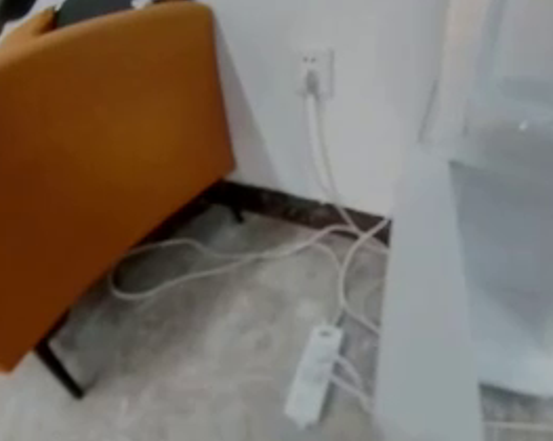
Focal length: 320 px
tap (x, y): Can't see any tap
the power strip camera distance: 48.4 centimeters
